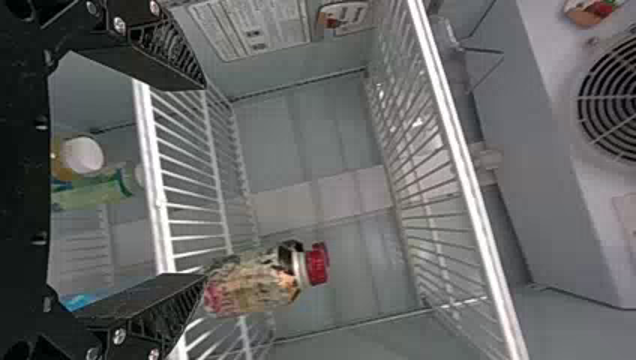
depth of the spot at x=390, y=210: 63.1cm
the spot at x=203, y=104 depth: 48.1cm
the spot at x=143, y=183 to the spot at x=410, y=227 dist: 43.3cm
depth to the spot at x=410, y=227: 56.0cm
